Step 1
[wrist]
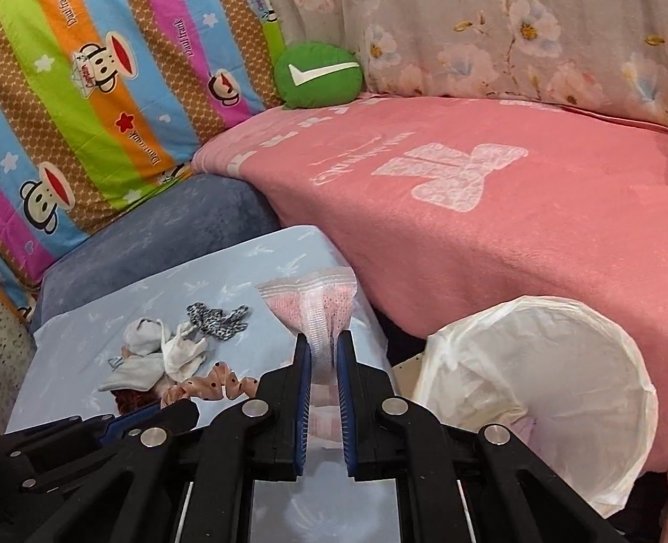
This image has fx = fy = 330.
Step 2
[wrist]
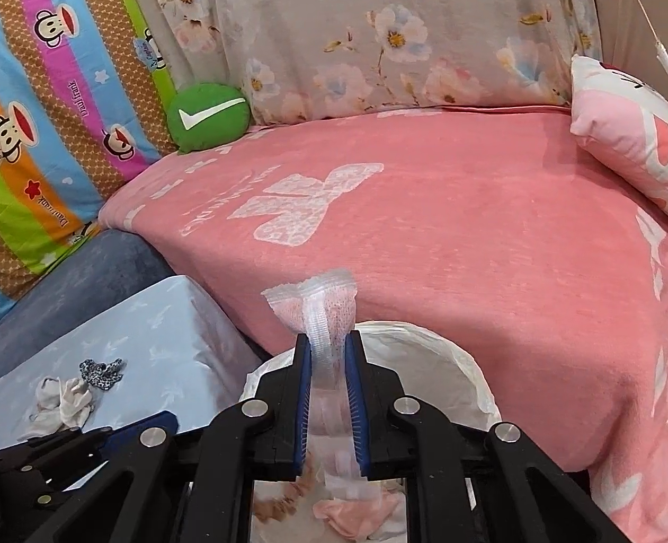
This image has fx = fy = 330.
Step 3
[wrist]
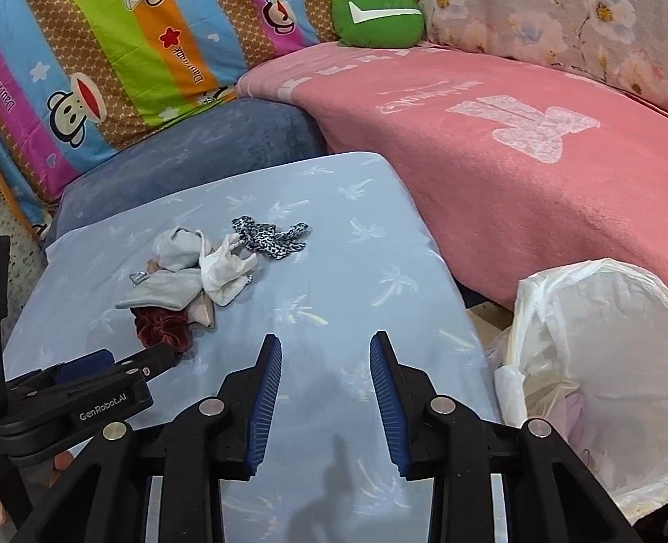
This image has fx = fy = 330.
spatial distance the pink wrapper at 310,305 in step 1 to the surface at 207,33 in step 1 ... 121 centimetres.
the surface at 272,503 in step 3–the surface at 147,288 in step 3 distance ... 23 centimetres.
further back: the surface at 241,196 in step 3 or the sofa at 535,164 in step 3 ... The surface at 241,196 in step 3.
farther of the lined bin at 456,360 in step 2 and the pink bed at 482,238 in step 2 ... The pink bed.
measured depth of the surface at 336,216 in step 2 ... 49 centimetres.
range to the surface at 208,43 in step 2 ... 98 centimetres.
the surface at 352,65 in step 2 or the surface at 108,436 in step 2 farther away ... The surface at 352,65 in step 2.
